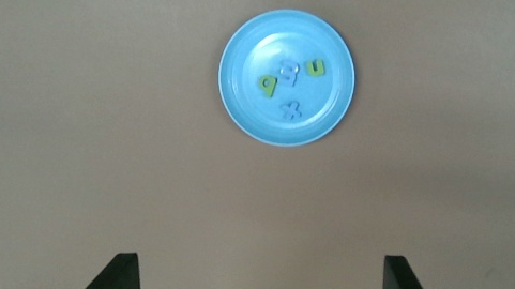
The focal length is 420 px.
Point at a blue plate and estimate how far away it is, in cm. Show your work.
Pixel: (287, 72)
Endpoints: (286, 10), (286, 146)
Apparent size = 146 - 10 = 136 px
True size ~ 19.9 cm
Depth = focal length * true size / apparent size = 420 * 19.9 / 136 = 61.5 cm
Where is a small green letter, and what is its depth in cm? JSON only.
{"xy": [268, 82], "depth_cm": 62.7}
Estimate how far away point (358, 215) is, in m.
0.662
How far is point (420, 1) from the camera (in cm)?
60.0
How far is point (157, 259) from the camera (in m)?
0.697
